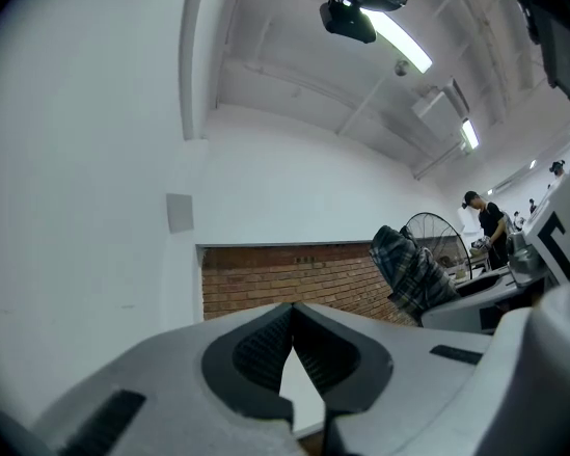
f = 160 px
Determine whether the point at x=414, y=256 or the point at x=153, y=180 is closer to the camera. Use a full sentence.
Between the point at x=414, y=256 and the point at x=153, y=180, the one that comes first in depth is the point at x=414, y=256.
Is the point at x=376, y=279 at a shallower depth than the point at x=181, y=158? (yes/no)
No.
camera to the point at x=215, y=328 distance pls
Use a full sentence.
From where the picture was taken, the point at x=215, y=328 is about 6.6 centimeters away.
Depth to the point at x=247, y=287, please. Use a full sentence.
The point at x=247, y=287 sits 105.4 centimeters from the camera.
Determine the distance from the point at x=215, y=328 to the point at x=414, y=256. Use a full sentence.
The estimated distance from the point at x=414, y=256 to the point at x=215, y=328 is 19.1 centimeters.
